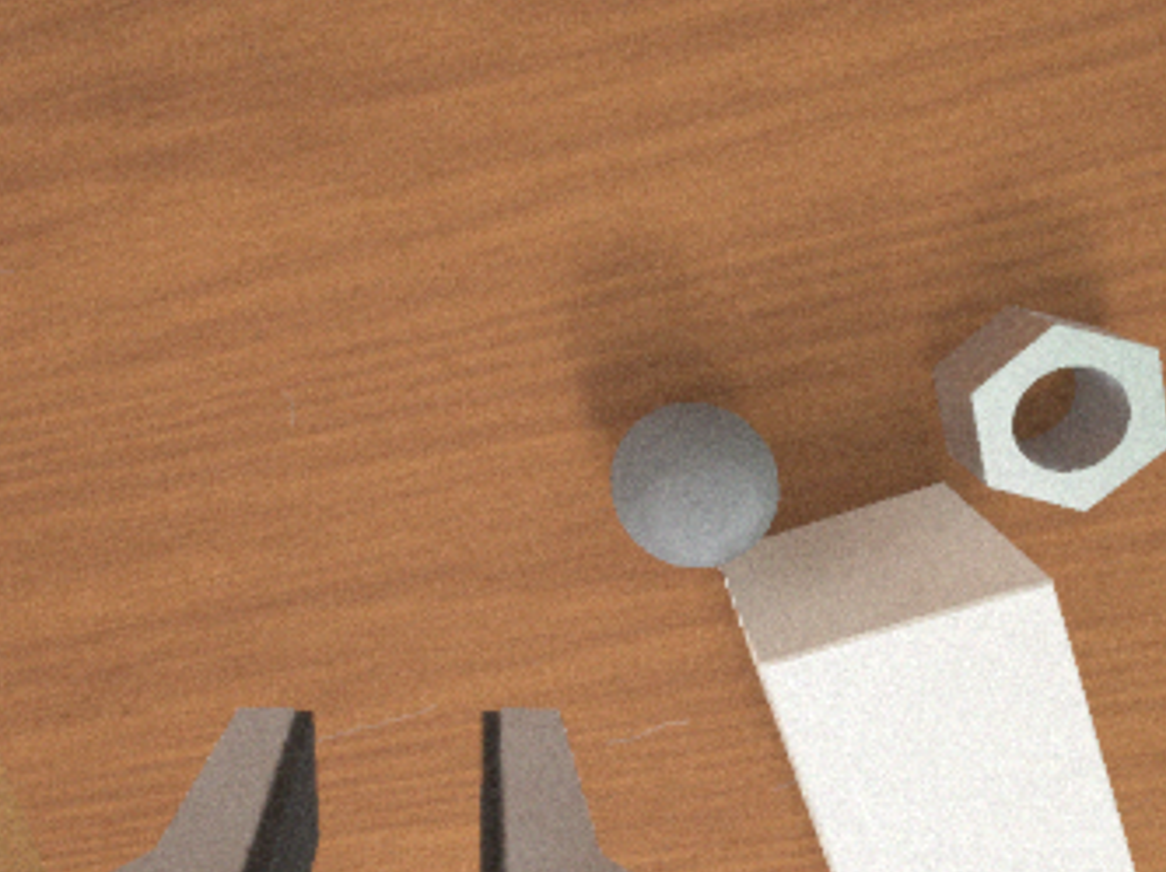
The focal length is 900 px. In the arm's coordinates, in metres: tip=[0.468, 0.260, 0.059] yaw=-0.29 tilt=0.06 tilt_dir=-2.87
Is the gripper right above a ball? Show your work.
Ball: pixel (695, 485)
Spot straight below the gripper: (473, 410)
Error right in the image ~ 0.049 m
Error up in the image ~ -0.004 m
Image right, in the arm's axes = (cos(yaw), sin(yaw)) = (cos(-0.29), sin(-0.29)) = (0.958, -0.286)
Image up, in the arm's axes = (-sin(yaw), cos(yaw)) = (0.286, 0.958)
Move = error right * image right + error up * image up = 0.049 * (0.958, -0.286) + (-0.004) * (0.286, 0.958) = (0.046, -0.018) m
New position = tip + move = (0.468, 0.260) + (0.046, -0.018) = (0.514, 0.242) m
Distance to move = sqrt(0.046**2 + (-0.018)**2) = 0.049 m
Lined up (within 0.02 m)? 0.049 >= 0.02, so no
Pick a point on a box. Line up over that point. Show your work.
Box: pixel (961, 796)
Spot straight below the gripper: (473, 410)
Error right in the image ~ 0.104 m
Error up in the image ~ -0.067 m
Image right, in the arm's axes = (cos(yaw), sin(yaw)) = (cos(-0.29), sin(-0.29)) = (0.958, -0.286)
Image up, in the arm's axes = (-sin(yaw), cos(yaw)) = (0.286, 0.958)
Move = error right * image right + error up * image up = 0.104 * (0.958, -0.286) + (-0.067) * (0.286, 0.958) = (0.080, -0.094) m
New position = tip + move = (0.468, 0.260) + (0.080, -0.094) = (0.548, 0.166) m
Distance to move = sqrt(0.080**2 + (-0.094)**2) = 0.123 m
Lined up before the move (within 0.02 m)? 0.123 >= 0.02, so no
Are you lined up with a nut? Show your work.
Nut: pixel (1087, 432)
Spot straight below the gripper: (473, 410)
Error right in the image ~ 0.142 m
Error up in the image ~ 0.000 m
Image right, in the arm's axes = (cos(yaw), sin(yaw)) = (cos(-0.29), sin(-0.29)) = (0.958, -0.286)
Image up, in the arm's axes = (-sin(yaw), cos(yaw)) = (0.286, 0.958)
Move = error right * image right + error up * image up = 0.142 * (0.958, -0.286) + 0.000 * (0.286, 0.958) = (0.136, -0.041) m
New position = tip + move = (0.468, 0.260) + (0.136, -0.041) = (0.604, 0.219) m
Distance to move = sqrt(0.136**2 + (-0.041)**2) = 0.142 m
Lined up (within 0.02 m)? 0.142 >= 0.02, so no
